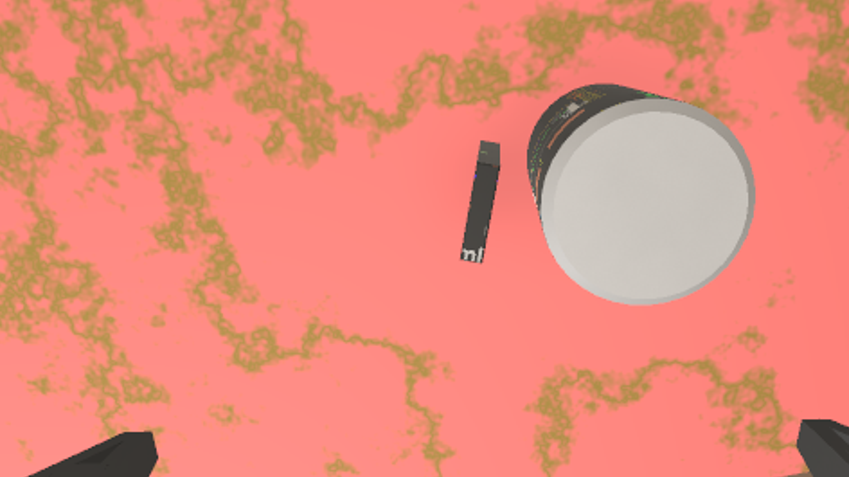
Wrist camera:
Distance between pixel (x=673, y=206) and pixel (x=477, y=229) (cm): 8 cm
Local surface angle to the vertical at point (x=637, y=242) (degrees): 90 degrees
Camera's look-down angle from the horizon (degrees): 72 degrees
